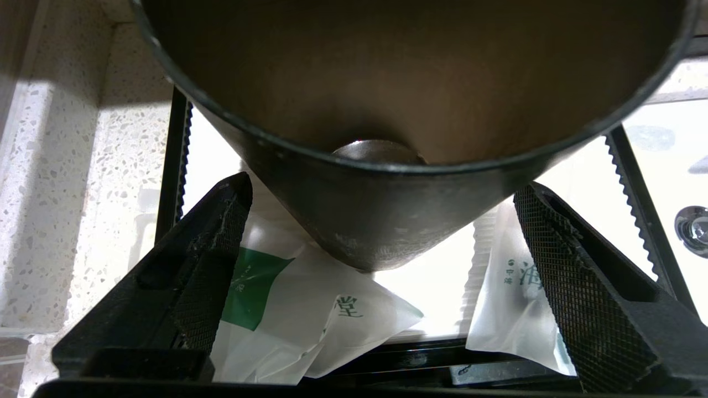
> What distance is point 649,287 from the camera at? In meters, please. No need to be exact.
Point 649,287 sits about 0.08 m away.
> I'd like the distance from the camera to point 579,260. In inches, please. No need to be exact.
Estimated at 4 in.
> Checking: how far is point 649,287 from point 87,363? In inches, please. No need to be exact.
I'd say 5 in.
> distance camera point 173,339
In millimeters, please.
76 mm, roughly.
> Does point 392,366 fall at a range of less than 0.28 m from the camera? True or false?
true
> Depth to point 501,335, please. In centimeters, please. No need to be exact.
13 cm from the camera.
